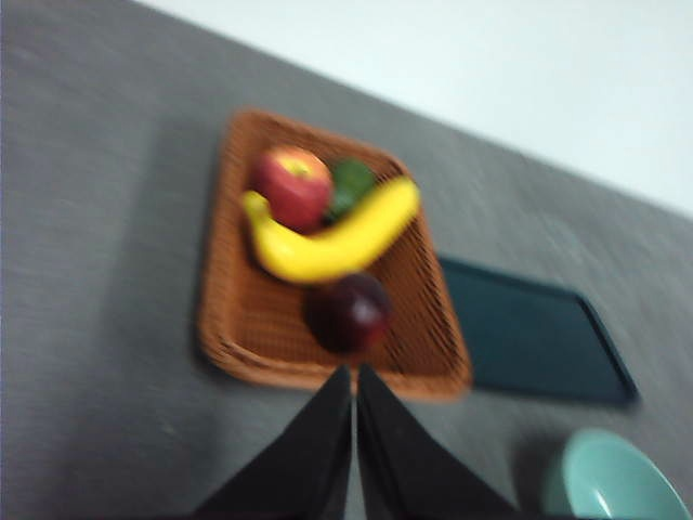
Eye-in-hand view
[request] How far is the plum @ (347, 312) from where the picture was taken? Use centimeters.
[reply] Roughly 35 cm.
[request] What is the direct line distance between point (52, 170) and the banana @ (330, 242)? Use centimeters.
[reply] I get 23 cm.
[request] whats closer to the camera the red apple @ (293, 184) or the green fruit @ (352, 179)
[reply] The red apple is closer.
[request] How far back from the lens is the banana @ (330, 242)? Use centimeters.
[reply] The camera is 41 cm from the banana @ (330, 242).
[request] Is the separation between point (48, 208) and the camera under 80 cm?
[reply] yes
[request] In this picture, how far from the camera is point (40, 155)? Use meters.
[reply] Estimated at 0.40 m.
